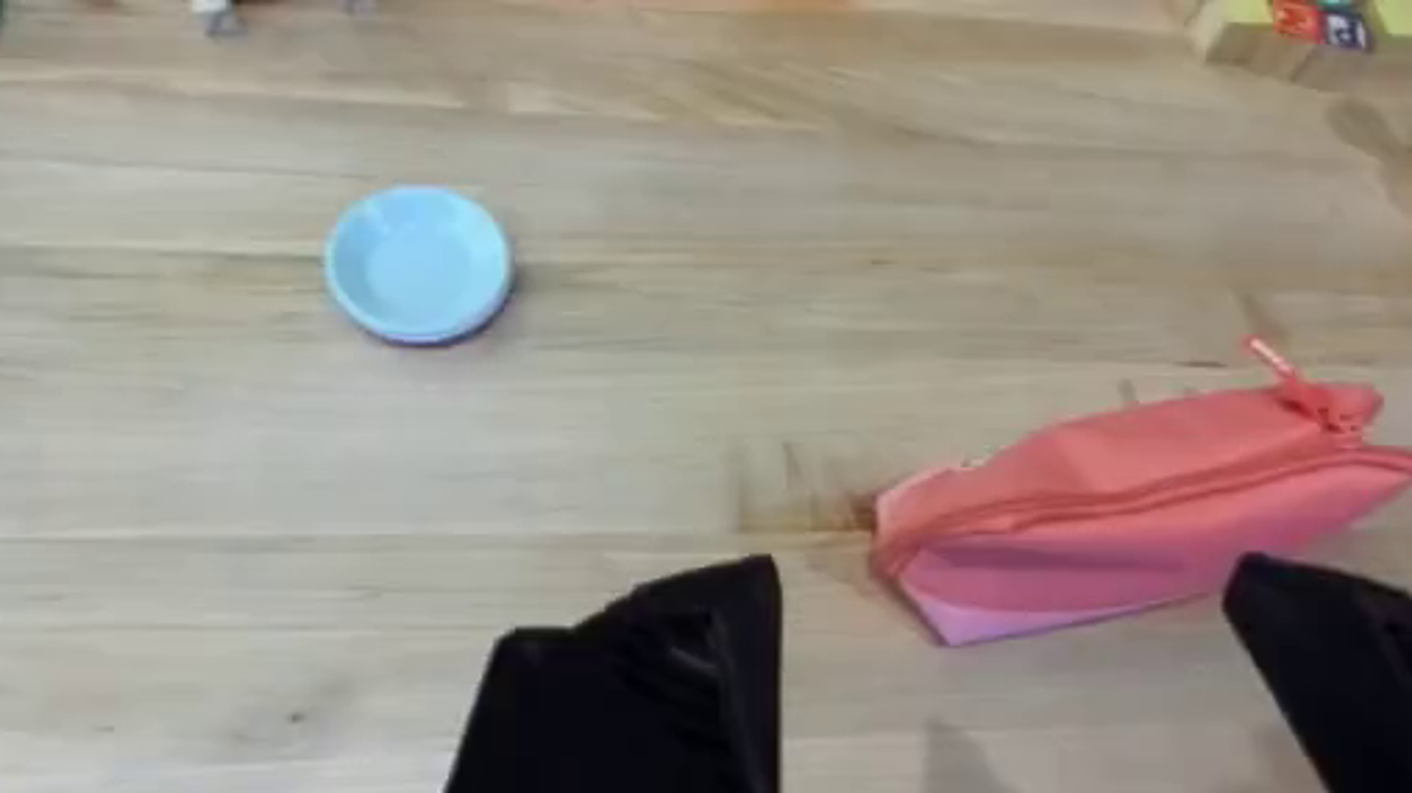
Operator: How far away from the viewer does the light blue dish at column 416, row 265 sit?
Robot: approx. 46.5cm
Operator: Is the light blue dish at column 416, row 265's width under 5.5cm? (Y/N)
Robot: N
